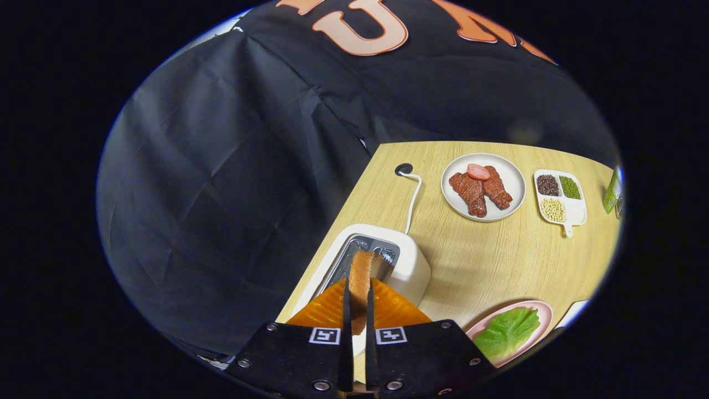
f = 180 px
the grommet distance from viewpoint: 51 cm
pixel of the worktop: column 487, row 260
round white plate pixel: column 512, row 183
the surface at column 441, row 129 z-depth: 61 cm
the surface at column 323, row 183 camera range: 89 cm
